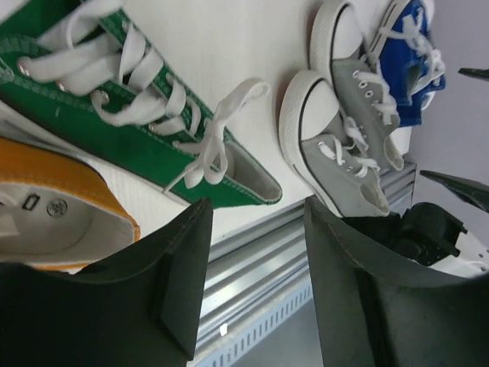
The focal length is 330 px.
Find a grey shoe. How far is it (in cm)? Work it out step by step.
Position in the image: (321, 140)
Edge pixels: (298, 173), (359, 132)
Size in the image = sqrt((359 - 298)^2 + (173 - 132)^2) = 73 px
Physical size ≈ 8.5 cm
Depth = focal length * physical size / size in the image = 330 * 8.5 / 73 = 38.4 cm
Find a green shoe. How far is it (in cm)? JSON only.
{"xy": [95, 93], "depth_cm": 17.5}
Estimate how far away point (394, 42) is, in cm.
48.3
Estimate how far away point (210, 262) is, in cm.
33.9
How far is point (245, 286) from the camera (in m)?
0.383
